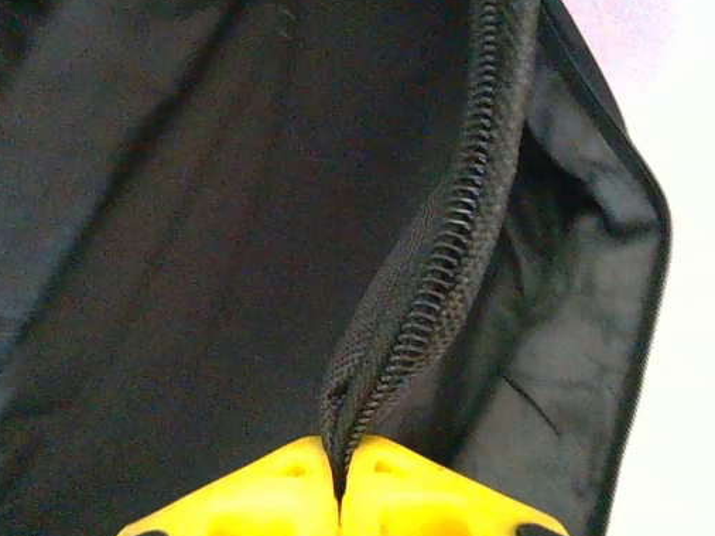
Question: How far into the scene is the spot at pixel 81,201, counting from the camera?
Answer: The spot at pixel 81,201 sits about 185 mm away.

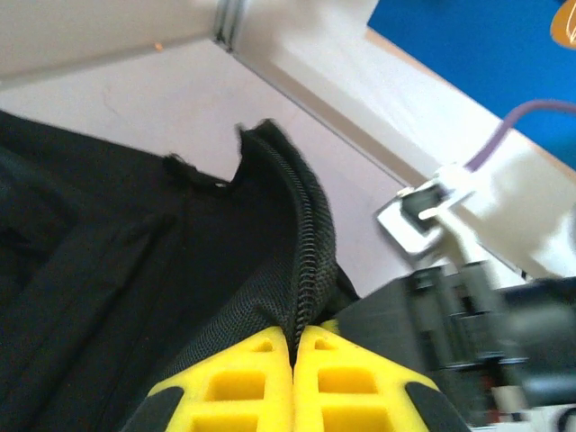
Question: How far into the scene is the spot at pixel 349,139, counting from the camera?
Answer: The spot at pixel 349,139 sits about 597 mm away.

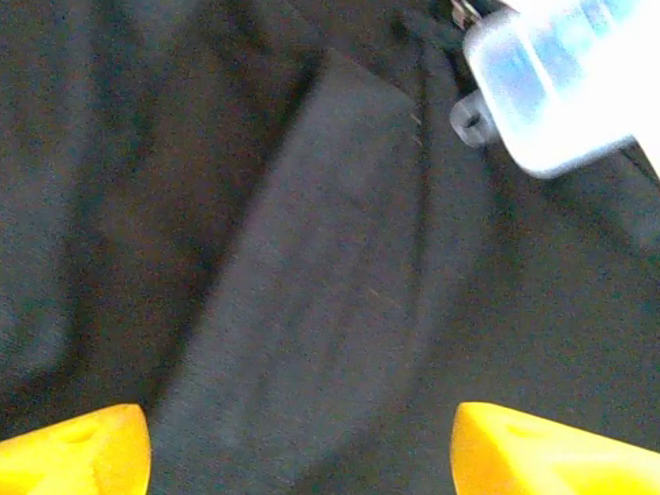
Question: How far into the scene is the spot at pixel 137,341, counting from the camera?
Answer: The spot at pixel 137,341 sits about 156 mm away.

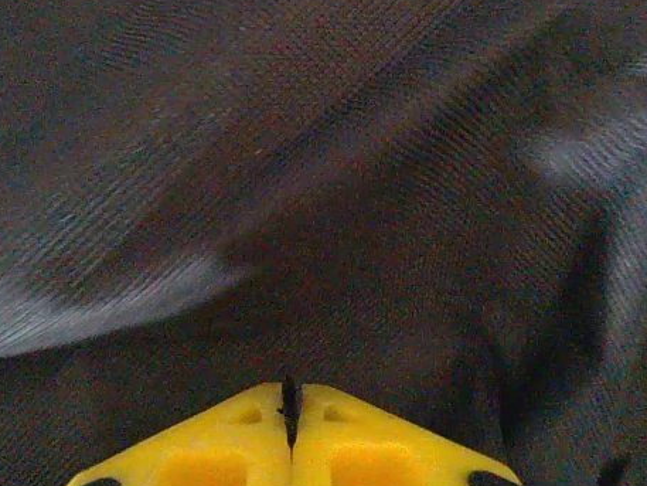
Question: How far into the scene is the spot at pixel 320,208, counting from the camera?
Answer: The spot at pixel 320,208 sits about 103 mm away.

